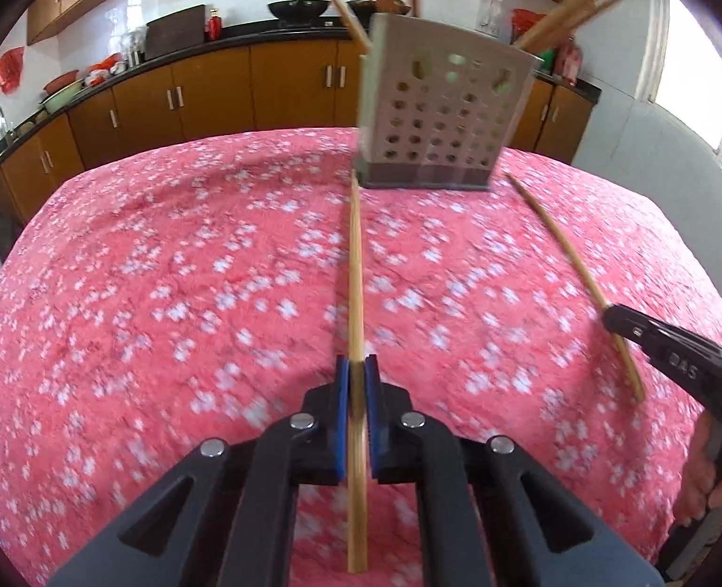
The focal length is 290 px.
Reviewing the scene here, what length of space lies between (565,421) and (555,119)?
183.7 centimetres

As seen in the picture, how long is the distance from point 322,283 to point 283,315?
29 mm

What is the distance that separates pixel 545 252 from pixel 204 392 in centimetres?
25.2

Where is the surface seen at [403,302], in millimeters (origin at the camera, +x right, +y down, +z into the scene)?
(23, 5, 157)

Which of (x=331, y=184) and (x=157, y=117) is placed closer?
(x=331, y=184)

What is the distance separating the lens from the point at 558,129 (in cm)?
123.0

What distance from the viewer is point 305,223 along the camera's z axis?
7.55 inches

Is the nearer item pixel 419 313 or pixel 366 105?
pixel 419 313

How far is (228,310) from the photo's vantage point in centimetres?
14.4

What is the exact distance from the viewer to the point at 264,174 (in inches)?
9.09

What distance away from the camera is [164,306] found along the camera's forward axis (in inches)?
5.52

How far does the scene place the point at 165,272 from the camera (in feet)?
0.51

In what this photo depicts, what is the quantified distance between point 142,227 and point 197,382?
15.2cm

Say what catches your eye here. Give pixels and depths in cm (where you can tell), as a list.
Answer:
- window (697,56)
- perforated grey utensil holder (440,123): 19.0 cm
- bamboo chopstick (356,279): 15.9 cm

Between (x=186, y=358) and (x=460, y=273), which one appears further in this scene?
(x=460, y=273)

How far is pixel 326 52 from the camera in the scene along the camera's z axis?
91.9 cm

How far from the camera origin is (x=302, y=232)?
0.18 meters

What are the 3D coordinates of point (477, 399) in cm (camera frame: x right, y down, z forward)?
(5.6, 5.0, 12.4)
